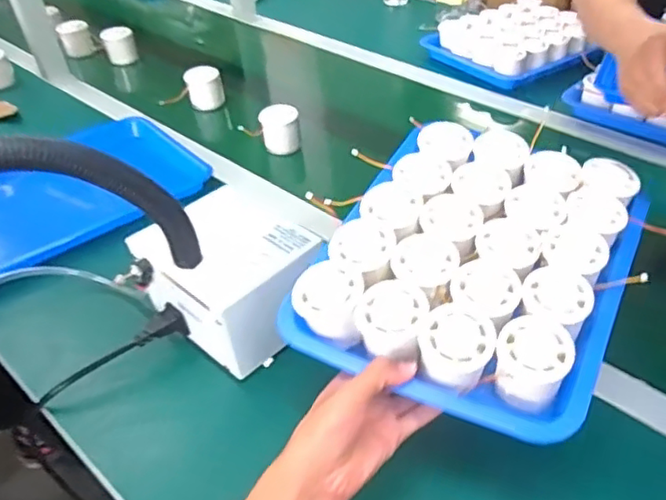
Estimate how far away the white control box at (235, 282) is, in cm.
64.5
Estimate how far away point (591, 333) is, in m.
0.520
